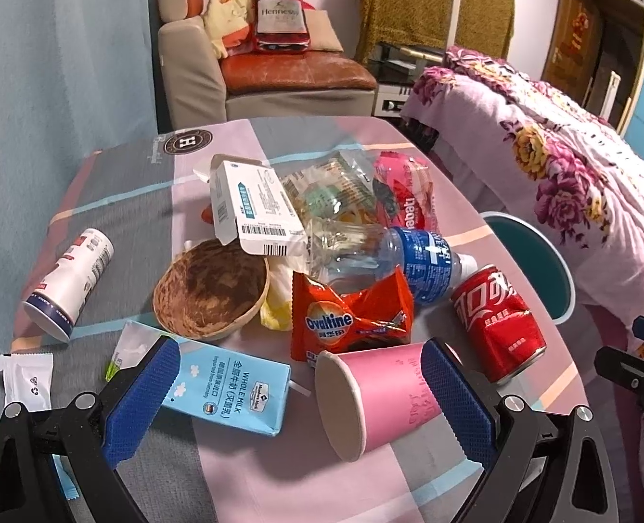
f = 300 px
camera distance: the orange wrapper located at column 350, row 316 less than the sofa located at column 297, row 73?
yes
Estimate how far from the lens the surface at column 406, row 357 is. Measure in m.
0.168 m
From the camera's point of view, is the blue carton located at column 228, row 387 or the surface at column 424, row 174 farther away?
the surface at column 424, row 174
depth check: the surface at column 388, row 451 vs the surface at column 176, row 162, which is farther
the surface at column 176, row 162
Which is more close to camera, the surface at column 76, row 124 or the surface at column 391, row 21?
the surface at column 76, row 124
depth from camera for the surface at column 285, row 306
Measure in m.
0.226 m
